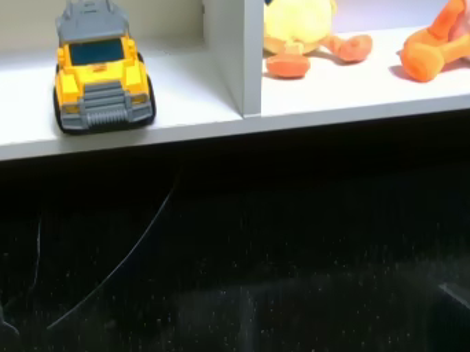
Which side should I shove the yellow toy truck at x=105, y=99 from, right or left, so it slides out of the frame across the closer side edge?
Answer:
right
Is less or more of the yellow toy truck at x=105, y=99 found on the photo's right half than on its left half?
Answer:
less
